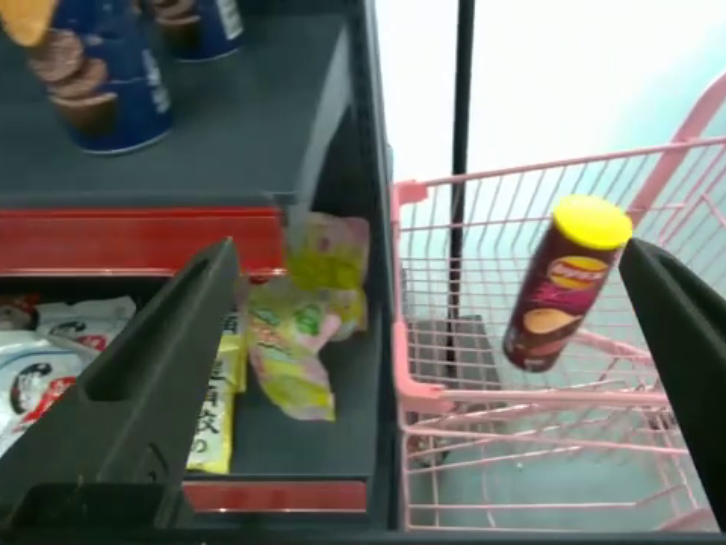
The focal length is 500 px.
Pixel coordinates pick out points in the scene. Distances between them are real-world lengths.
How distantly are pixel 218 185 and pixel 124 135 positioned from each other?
3.02 inches

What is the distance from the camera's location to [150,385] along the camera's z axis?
0.083 meters

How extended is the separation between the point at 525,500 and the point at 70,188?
96.4cm

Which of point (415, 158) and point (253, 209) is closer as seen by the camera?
point (253, 209)

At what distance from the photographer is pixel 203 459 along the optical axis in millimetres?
566

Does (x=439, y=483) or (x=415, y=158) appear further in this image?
(x=415, y=158)

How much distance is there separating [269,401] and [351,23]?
443mm

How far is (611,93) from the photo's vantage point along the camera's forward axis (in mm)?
1996

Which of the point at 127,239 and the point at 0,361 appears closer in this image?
the point at 127,239

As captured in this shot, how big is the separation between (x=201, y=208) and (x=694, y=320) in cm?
24.8

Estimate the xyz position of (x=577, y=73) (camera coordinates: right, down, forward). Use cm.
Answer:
(93.7, -87.2, 211.9)

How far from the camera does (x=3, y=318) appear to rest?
72.3 cm

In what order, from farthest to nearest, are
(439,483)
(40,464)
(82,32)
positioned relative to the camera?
(439,483), (82,32), (40,464)

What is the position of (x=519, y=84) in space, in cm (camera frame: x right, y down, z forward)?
(67.3, -81.1, 209.7)

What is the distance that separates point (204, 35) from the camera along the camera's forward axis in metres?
0.394

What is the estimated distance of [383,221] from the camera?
609mm

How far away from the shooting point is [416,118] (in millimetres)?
2003

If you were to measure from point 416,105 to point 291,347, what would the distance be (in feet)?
5.774

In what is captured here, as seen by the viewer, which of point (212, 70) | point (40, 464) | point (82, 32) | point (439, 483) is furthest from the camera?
point (439, 483)

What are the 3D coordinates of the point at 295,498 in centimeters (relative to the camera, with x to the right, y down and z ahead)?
(-7.6, 25.7, 56.8)

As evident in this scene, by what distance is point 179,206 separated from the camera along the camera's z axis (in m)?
0.282

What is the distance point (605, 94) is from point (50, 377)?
84.24 inches

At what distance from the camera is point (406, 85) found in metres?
2.169
